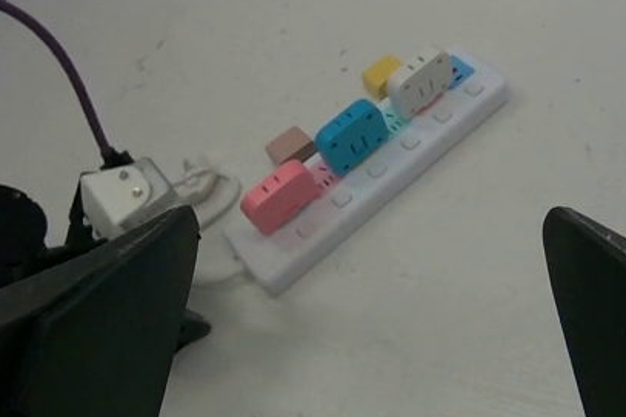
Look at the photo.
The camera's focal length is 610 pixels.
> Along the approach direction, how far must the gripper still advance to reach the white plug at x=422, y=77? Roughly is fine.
13 in or so.
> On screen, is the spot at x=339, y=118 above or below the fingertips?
The spot at x=339, y=118 appears above the fingertips in the shot.
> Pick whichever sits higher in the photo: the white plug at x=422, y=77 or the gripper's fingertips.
In the photo, the white plug at x=422, y=77 appears higher than the gripper's fingertips.
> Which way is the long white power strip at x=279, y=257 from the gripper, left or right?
From what I can see, left.
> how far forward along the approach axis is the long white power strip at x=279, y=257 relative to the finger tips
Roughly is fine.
Close to 7 in.
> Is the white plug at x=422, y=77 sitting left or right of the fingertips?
right
